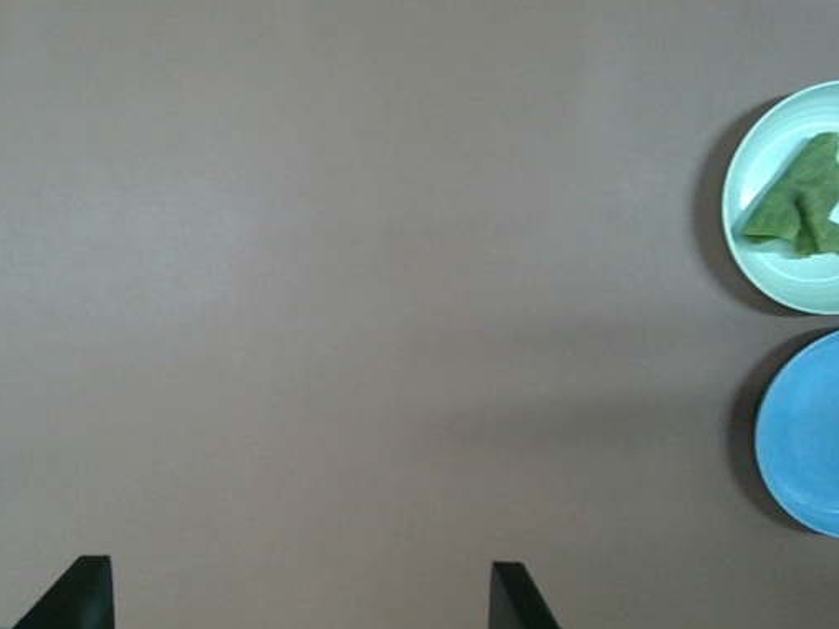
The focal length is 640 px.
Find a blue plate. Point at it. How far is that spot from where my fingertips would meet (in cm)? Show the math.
Where the fingertips would meet: at (302, 592), depth ~ 16.4 cm
Blue plate: at (826, 432), depth ~ 58.7 cm
Forward = object depth - fingertip depth = 58.7 - 16.4 = 42.3 cm
Right of the fingertips ~ 45.7 cm
Down from the fingertips ~ 1.4 cm
Distance = sqrt(forward**2 + right**2 + down**2) = sqrt(42.3**2 + 45.7**2 + 1.4**2) = 62.3 cm
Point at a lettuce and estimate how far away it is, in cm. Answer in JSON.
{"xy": [801, 201], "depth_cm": 55.8}
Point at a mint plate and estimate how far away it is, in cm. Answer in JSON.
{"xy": [776, 277], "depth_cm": 57.1}
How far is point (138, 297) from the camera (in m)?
0.595
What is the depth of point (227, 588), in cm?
61.7
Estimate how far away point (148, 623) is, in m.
0.622
